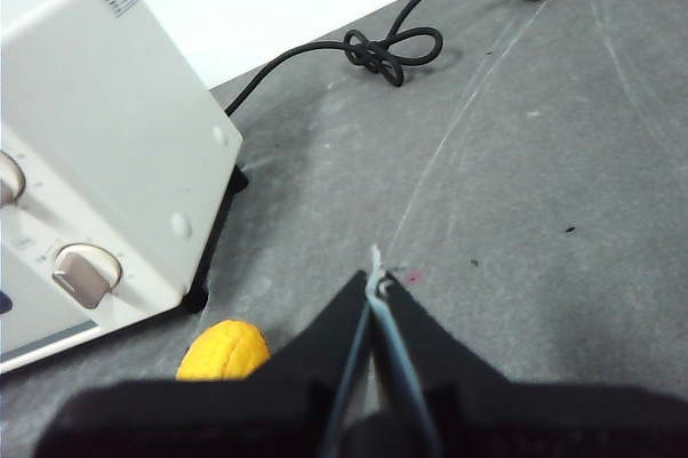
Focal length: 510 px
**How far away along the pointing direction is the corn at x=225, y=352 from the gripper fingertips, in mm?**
~97 millimetres

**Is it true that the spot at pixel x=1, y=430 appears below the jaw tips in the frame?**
yes

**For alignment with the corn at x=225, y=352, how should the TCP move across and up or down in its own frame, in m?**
left by 0.075 metres, down by 0.102 metres

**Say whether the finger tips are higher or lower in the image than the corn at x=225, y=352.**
higher

